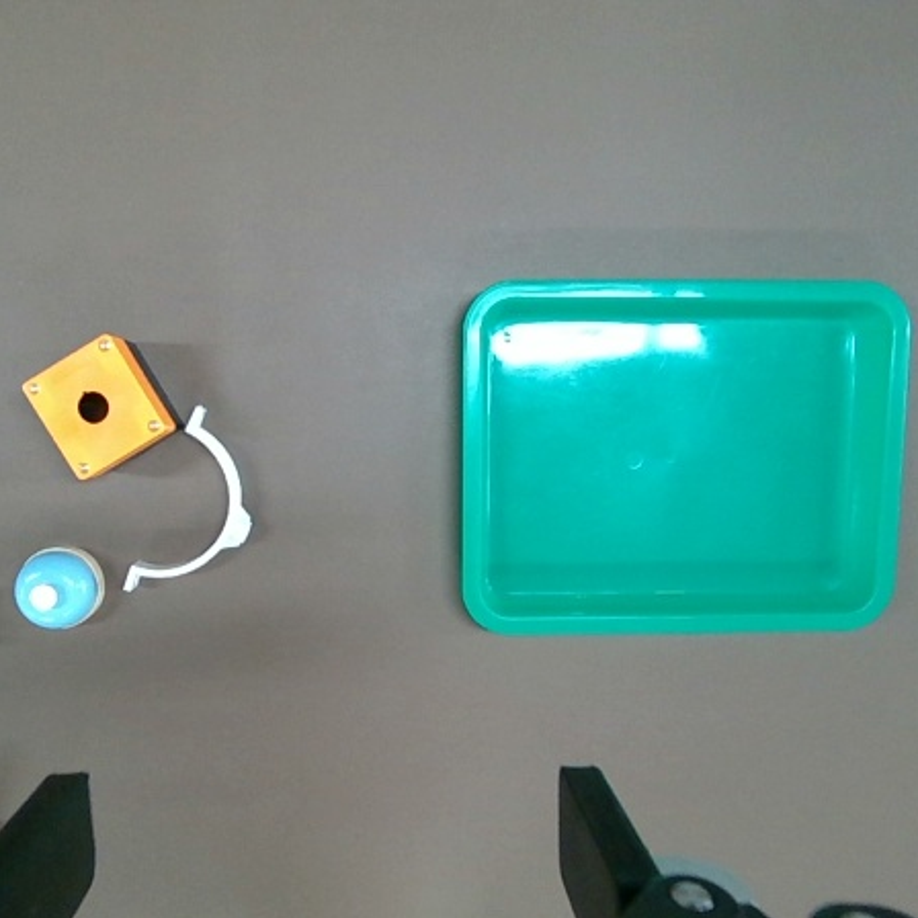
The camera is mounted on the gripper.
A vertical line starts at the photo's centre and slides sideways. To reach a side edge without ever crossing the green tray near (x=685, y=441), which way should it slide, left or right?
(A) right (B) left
B

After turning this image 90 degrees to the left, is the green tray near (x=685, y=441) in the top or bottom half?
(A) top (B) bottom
A

